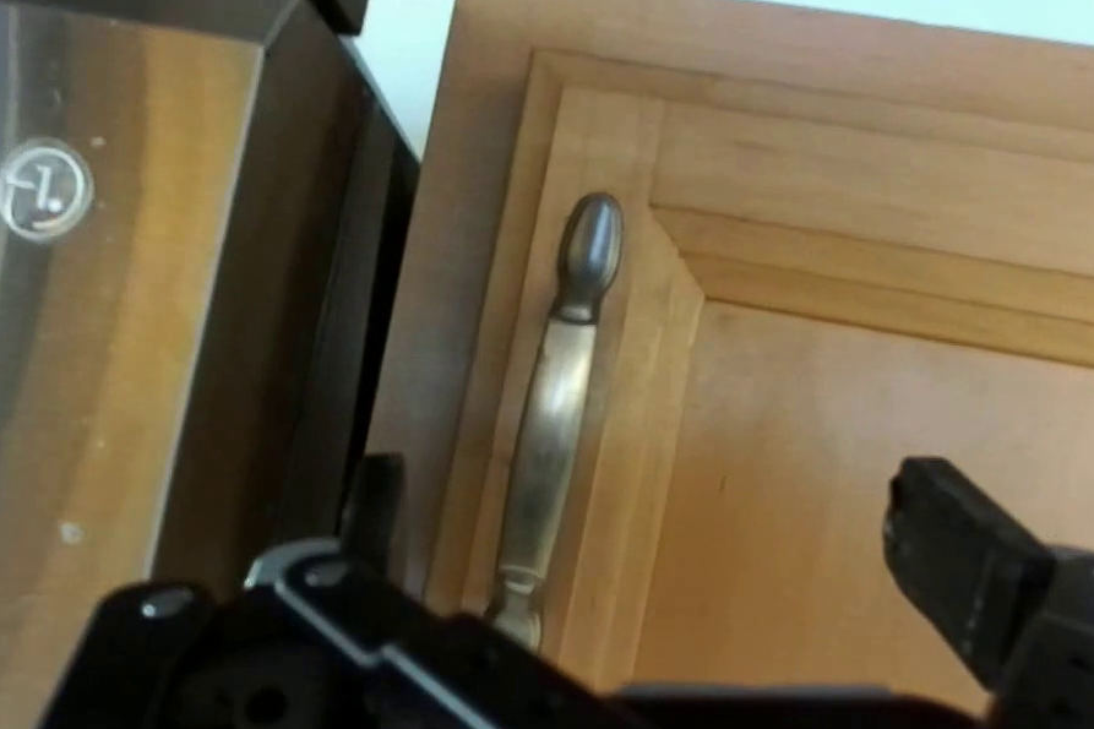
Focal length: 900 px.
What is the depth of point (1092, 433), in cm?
22.1
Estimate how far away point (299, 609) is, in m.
0.11
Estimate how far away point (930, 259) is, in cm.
21.6
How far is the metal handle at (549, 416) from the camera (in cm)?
20.2
